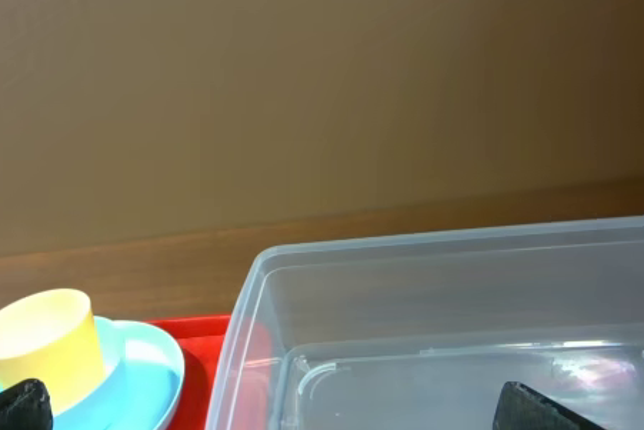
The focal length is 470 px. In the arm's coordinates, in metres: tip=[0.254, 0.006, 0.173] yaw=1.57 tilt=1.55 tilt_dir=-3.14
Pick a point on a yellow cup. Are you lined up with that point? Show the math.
Yellow cup: at (37, 340)
Going straight down, the gripper lands: below the picture
Error right in the picture ≈ -0.176 m
Error up in the picture ≈ 0.178 m
Picture right, in the arm's axes = (cos(yaw), sin(yaw)) = (cos(1.57), sin(1.57)) = (0.001, 1.000)
Picture up, in the arm's axes = (-sin(yaw), cos(yaw)) = (-1.000, 0.001)
Move = error right × picture right + error up × picture up = -0.176 × (0.001, 1.000) + 0.178 × (-1.000, 0.001) = (-0.178, -0.176) m
Goal = tip + move = (0.254, 0.006) + (-0.178, -0.176) = (0.076, -0.170) m
Length of the move = √((-0.178)² + (-0.176)²) = 0.250 m
Lined up (within 0.02 m)? 0.250 ≥ 0.02, so no
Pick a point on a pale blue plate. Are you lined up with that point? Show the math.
Pale blue plate: at (152, 376)
Going straight down, the gripper lands: below the picture
Error right in the picture ≈ -0.124 m
Error up in the picture ≈ 0.214 m
Picture right, in the arm's axes = (cos(yaw), sin(yaw)) = (cos(1.57), sin(1.57)) = (0.001, 1.000)
Picture up, in the arm's axes = (-sin(yaw), cos(yaw)) = (-1.000, 0.001)
Move = error right × picture right + error up × picture up = -0.124 × (0.001, 1.000) + 0.214 × (-1.000, 0.001) = (-0.214, -0.124) m
Goal = tip + move = (0.254, 0.006) + (-0.214, -0.124) = (0.040, -0.118) m
Length of the move = √((-0.214)² + (-0.124)²) = 0.247 m
Lined up (within 0.02 m)? 0.247 ≥ 0.02, so no
